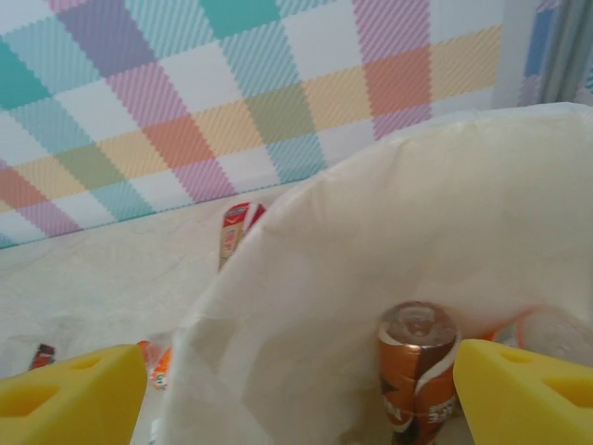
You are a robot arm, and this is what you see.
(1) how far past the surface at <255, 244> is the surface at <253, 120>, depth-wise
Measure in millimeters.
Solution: 385
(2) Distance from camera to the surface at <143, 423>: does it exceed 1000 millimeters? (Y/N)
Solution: N
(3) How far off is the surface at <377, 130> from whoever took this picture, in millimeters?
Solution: 573
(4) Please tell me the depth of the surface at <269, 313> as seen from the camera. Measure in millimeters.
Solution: 185
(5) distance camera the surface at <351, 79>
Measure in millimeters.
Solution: 508
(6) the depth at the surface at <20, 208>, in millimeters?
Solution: 705
